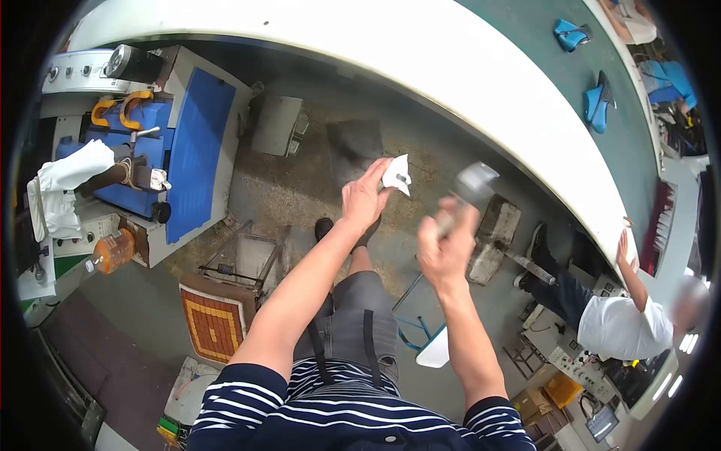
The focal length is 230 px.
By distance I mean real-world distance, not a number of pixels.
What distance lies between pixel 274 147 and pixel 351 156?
0.379 metres

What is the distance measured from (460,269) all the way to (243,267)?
0.974 m

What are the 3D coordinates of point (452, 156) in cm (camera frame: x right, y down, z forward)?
(48.1, -36.9, 116.4)

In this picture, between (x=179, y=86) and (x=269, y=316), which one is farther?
(x=179, y=86)

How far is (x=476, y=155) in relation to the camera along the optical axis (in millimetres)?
1154

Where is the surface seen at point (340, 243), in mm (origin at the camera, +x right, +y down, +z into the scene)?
(-40, 32, 390)

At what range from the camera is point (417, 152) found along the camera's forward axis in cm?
114.0

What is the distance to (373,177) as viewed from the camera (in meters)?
0.424

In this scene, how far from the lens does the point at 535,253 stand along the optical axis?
4.486 feet

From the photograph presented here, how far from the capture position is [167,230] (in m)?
0.536

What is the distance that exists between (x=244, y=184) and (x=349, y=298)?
778 mm

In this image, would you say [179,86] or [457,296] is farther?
[179,86]

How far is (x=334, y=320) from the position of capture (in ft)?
2.062

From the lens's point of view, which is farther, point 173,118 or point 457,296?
point 173,118

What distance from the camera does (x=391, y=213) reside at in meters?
1.194

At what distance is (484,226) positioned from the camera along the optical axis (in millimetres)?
1265

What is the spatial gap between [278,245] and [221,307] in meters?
0.428

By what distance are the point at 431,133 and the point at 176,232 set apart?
1.211 metres

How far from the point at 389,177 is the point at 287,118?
0.650m

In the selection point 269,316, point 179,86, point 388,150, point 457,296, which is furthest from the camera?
point 388,150

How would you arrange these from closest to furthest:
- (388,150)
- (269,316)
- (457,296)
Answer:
(269,316) < (457,296) < (388,150)

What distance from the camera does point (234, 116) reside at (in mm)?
785

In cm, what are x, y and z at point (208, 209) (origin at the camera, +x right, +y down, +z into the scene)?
(-63.0, -6.0, 77.4)
